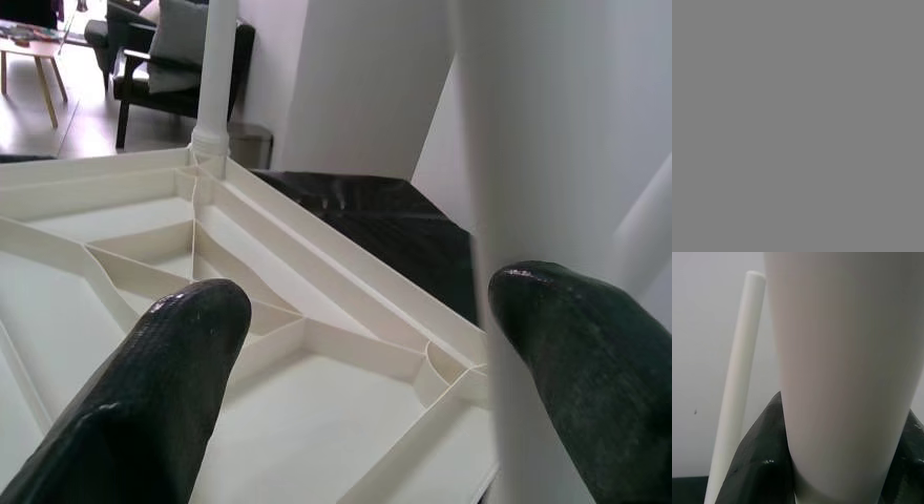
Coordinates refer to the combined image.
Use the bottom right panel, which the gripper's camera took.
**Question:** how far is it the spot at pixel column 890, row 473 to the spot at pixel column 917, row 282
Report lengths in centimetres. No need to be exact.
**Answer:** 5

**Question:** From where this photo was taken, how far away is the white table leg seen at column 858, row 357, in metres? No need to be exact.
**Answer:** 0.05

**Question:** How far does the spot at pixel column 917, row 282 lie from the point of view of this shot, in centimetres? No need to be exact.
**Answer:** 5

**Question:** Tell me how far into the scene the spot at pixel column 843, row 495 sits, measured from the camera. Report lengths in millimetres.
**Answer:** 60

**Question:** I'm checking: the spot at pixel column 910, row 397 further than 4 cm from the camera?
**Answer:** Yes

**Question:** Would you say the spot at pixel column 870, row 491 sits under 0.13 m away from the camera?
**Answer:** Yes

